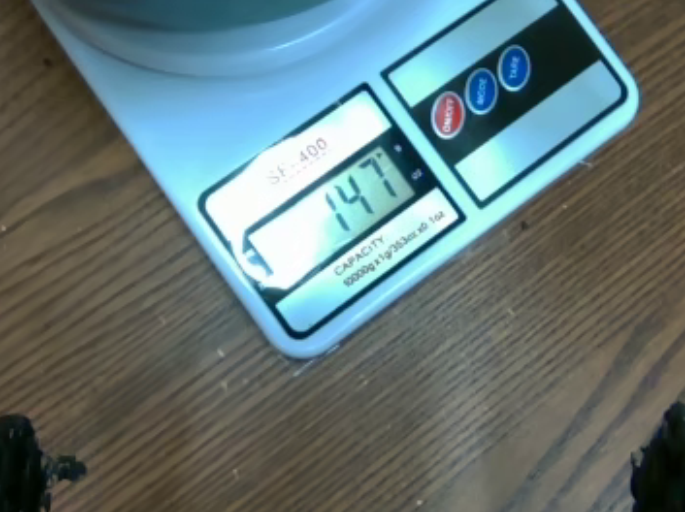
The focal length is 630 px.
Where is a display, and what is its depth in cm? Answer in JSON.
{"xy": [354, 200], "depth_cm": 20.3}
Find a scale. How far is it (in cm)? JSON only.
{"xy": [348, 130], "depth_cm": 20.6}
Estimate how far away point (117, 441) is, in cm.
20.3
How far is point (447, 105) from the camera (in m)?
0.209
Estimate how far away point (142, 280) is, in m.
0.214
